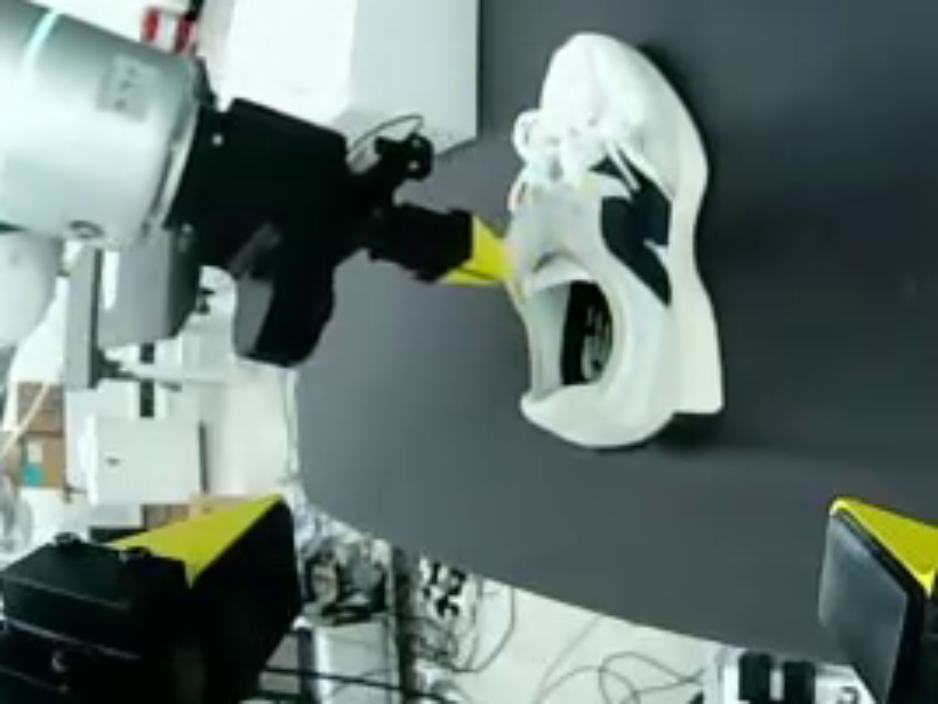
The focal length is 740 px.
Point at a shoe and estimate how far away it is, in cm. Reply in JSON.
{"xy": [603, 281], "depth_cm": 43.1}
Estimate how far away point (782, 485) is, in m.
0.424
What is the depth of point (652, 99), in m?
0.478
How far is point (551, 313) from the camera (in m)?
0.473
